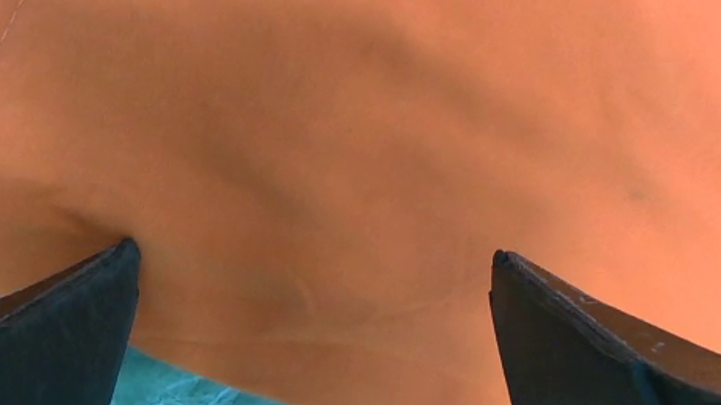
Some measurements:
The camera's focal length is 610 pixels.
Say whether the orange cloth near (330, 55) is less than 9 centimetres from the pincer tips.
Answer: yes
